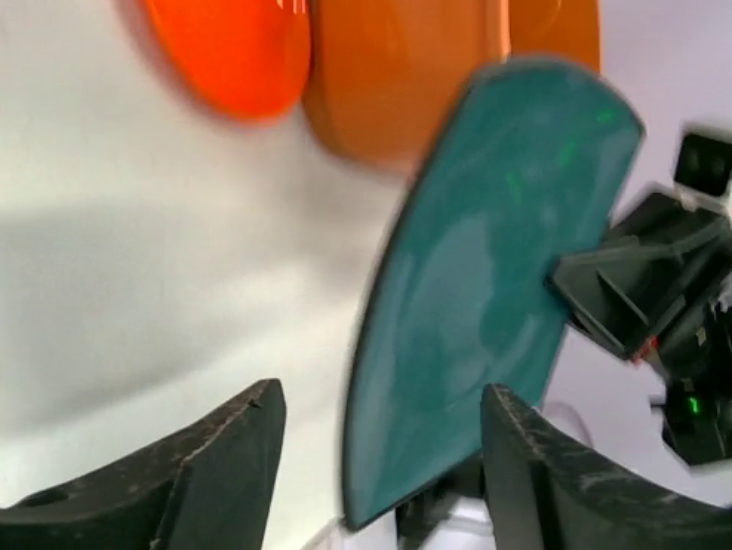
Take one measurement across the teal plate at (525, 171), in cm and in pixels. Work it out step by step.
Physical span: about 18.7 cm
Edges: (391, 509), (564, 63)
Apparent span = sqrt((564 - 391)^2 + (509 - 63)^2) = 478 px
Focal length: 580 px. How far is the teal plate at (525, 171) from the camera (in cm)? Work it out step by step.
Depth = focal length * physical span / apparent span = 580 * 18.7 / 478 = 22.7 cm
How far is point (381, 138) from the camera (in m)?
0.430
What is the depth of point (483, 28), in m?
0.355
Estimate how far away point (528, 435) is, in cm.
10.3
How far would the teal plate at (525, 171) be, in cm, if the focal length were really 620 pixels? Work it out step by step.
Depth = focal length * physical span / apparent span = 620 * 18.7 / 478 = 24.3 cm
